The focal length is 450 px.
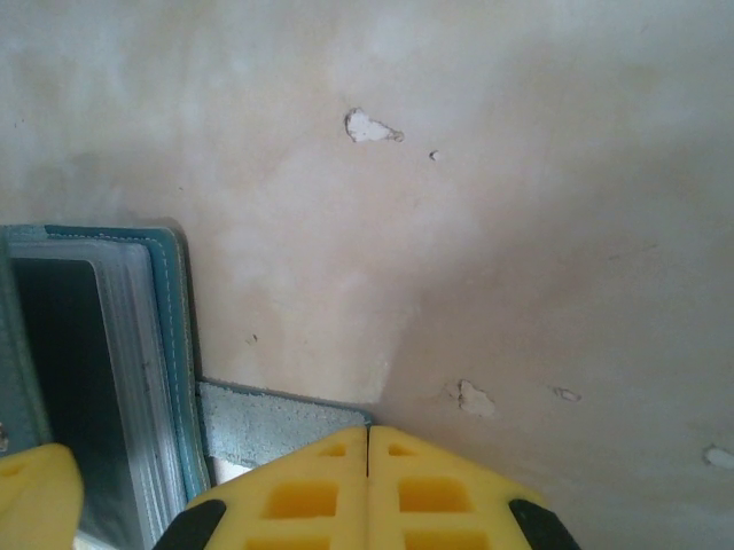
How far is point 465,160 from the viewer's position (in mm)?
76

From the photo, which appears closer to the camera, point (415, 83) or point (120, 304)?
point (415, 83)

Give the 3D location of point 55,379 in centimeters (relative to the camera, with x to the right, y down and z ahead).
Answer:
(-7.4, 2.4, 10.6)

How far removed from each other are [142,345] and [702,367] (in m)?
0.11

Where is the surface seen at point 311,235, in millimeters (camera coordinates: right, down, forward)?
(-12, -9, 94)

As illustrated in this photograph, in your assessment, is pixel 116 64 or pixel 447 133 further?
pixel 116 64

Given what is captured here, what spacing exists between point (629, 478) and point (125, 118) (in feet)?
0.44

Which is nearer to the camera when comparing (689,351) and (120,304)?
(689,351)

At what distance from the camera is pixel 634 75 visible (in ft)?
0.20

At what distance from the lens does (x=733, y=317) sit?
0.06m

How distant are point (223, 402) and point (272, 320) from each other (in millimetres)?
29

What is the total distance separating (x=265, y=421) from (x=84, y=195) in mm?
82

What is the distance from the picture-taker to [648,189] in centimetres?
6.4

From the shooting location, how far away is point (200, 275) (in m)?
0.11

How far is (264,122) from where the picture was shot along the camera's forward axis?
93 mm

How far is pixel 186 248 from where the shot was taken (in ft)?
0.37

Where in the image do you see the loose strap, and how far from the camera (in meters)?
[275, 414], 0.108 meters

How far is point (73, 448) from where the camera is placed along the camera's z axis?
0.362 feet
